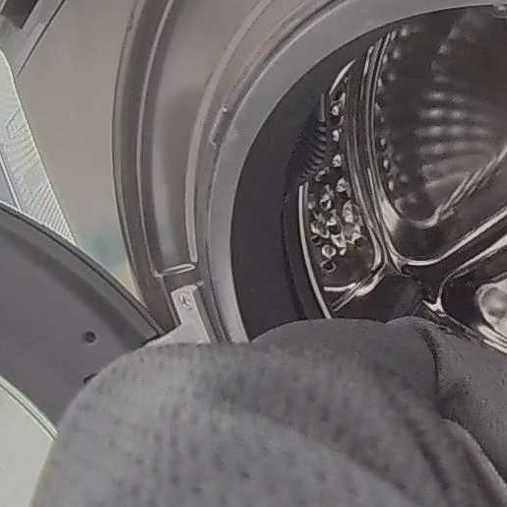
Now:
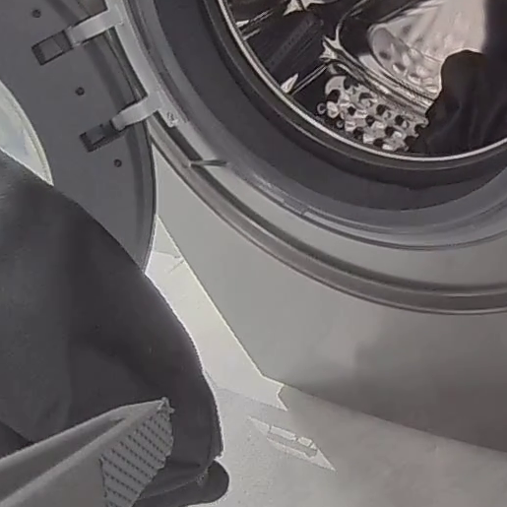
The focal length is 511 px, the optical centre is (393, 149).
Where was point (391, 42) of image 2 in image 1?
out of view
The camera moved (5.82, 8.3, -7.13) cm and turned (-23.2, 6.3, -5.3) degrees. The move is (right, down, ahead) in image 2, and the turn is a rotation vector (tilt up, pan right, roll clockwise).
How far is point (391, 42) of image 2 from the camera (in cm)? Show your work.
In image 1: out of view, so can't triangulate
Depth: about 62.6 cm
